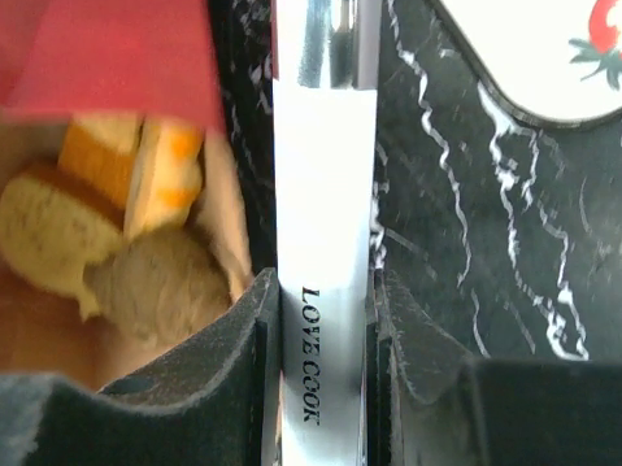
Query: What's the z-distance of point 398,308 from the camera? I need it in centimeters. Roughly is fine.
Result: 11 centimeters
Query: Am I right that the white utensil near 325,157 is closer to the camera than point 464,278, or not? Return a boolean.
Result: true
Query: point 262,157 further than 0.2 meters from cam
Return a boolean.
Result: true
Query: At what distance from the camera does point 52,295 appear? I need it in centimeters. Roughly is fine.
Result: 35 centimeters
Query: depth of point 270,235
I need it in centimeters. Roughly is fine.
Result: 39 centimeters
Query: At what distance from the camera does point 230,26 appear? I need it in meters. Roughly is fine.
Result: 0.36 meters
